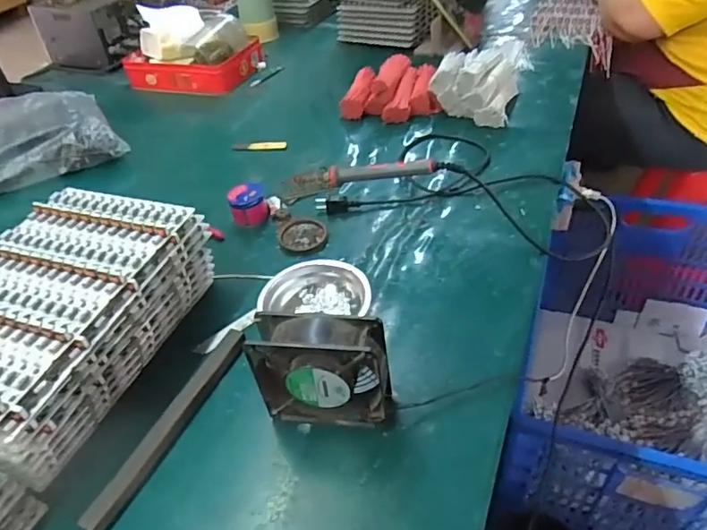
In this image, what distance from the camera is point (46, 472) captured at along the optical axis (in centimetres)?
49.7

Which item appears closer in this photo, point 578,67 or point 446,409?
point 446,409

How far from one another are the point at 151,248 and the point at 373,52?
0.834m

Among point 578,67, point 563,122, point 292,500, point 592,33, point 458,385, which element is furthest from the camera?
point 592,33

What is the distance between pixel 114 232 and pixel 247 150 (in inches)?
15.10

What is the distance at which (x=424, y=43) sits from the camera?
3.854ft

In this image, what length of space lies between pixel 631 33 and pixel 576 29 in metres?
0.158

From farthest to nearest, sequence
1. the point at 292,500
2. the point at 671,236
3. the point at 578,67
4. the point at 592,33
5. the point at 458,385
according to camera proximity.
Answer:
the point at 671,236 → the point at 592,33 → the point at 578,67 → the point at 458,385 → the point at 292,500

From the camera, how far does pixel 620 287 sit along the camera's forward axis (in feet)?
4.610

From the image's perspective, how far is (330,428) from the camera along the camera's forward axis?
0.523 meters

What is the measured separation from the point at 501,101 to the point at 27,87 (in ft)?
3.319

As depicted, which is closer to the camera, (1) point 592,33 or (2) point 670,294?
(1) point 592,33

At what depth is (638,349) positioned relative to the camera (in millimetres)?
1377

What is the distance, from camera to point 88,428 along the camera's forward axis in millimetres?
538

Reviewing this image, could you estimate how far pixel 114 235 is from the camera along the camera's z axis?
0.582 meters

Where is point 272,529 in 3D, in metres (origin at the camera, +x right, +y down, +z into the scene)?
(-0.071, 0.233, 0.465)

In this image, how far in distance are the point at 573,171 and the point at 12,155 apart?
36.47 inches

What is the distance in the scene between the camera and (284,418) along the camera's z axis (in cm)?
53.2

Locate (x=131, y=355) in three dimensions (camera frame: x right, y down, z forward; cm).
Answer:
(-24.0, 9.8, 57.1)

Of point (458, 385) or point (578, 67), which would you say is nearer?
point (458, 385)

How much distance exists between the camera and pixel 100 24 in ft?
3.696

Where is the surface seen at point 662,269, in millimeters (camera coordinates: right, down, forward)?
(778, 10, 1330)

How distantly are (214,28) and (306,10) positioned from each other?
0.327 metres
